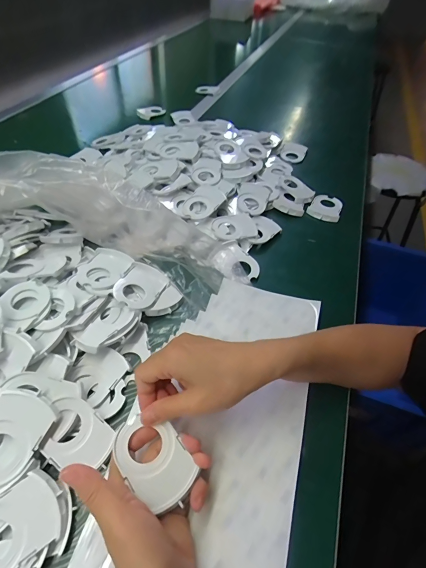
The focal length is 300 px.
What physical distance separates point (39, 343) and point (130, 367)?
100 millimetres

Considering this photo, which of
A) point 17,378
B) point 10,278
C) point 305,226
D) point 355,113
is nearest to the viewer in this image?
point 17,378

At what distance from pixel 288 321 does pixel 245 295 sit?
66 mm

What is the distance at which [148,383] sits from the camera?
28.0 cm

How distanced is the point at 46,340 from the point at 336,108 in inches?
41.55

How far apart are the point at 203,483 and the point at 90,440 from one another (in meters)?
0.122

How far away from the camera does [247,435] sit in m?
0.311

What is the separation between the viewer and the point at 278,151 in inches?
28.00

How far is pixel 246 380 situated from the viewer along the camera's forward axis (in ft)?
0.857

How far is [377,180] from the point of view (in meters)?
1.247

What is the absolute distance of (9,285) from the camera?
0.370m

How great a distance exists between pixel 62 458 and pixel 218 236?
35.0 centimetres

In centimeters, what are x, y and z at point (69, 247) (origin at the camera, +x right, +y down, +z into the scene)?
(-21.2, -5.4, 45.0)

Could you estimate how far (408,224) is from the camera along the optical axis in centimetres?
141.0

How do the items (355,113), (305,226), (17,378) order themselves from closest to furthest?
(17,378), (305,226), (355,113)

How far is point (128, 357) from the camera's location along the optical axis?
37.8 centimetres

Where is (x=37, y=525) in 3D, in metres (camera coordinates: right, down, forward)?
(-0.148, 0.202, 0.256)

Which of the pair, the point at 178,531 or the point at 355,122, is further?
the point at 355,122

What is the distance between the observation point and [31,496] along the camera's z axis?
262mm

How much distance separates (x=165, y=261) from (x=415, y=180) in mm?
1178

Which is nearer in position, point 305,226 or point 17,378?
point 17,378

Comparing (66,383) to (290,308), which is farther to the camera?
(290,308)

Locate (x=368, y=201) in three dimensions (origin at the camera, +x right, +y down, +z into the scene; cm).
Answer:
(64.8, -34.2, 127.2)
